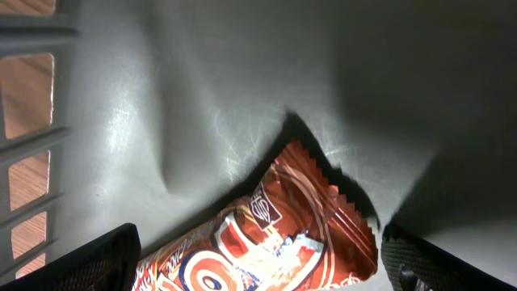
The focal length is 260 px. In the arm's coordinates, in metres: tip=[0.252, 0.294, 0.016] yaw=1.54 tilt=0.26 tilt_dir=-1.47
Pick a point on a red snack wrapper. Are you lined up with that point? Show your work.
Red snack wrapper: at (287, 241)
Where the gripper would land: (257, 238)
Gap right in the picture ≈ 0.013 m
Gap up in the picture ≈ 0.013 m
Picture right, in the arm's axes = (cos(yaw), sin(yaw)) = (cos(1.54), sin(1.54)) = (0.031, 1.000)
Picture up, in the arm's axes = (-sin(yaw), cos(yaw)) = (-1.000, 0.031)
Move = gap right × picture right + gap up × picture up = 0.013 × (0.031, 1.000) + 0.013 × (-1.000, 0.031) = (-0.013, 0.013) m
New position = tip + move = (0.252, 0.294) + (-0.013, 0.013) = (0.239, 0.307) m
Length of the move = √((-0.013)² + 0.013²) = 0.018 m
Lined up (within 0.02 m)? 0.018 < 0.02, so yes
